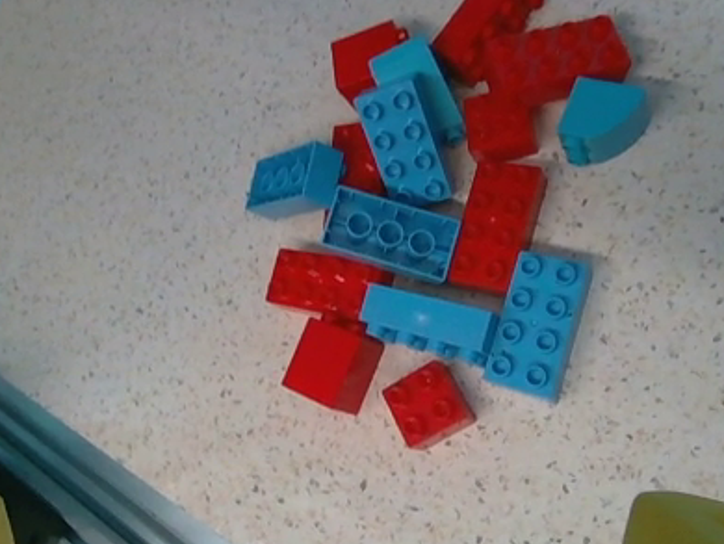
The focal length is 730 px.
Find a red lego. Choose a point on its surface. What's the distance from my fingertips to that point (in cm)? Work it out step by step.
Where the fingertips would meet: at (316, 530), depth ~ 9.3 cm
Red lego: at (427, 405), depth ~ 34.2 cm
Forward = object depth - fingertip depth = 34.2 - 9.3 = 24.9 cm
Right of the fingertips ~ 5.6 cm
Down from the fingertips ~ 3.4 cm
Straight-line distance = sqrt(forward**2 + right**2 + down**2) = sqrt(24.9**2 + 5.6**2 + 3.4**2) = 25.7 cm
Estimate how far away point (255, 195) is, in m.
0.424
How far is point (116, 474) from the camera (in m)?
0.441
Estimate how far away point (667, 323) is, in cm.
32.1
